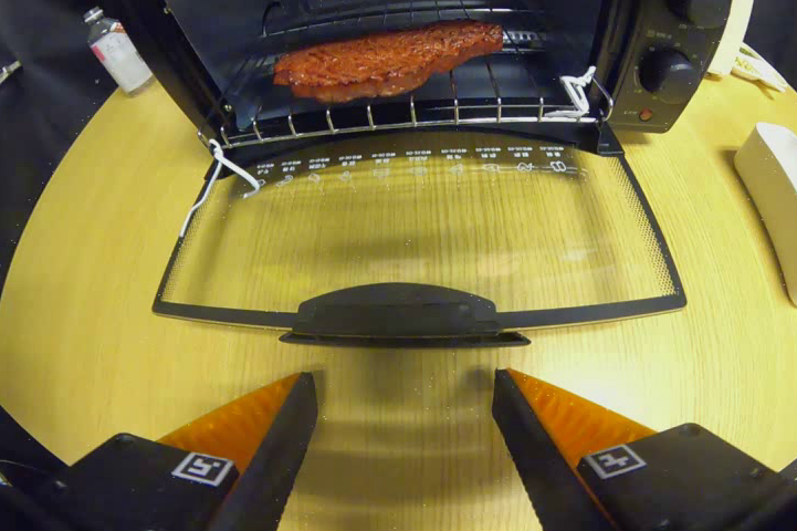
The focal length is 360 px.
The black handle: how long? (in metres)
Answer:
Approx. 0.109 m
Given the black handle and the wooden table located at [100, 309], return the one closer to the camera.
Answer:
The black handle
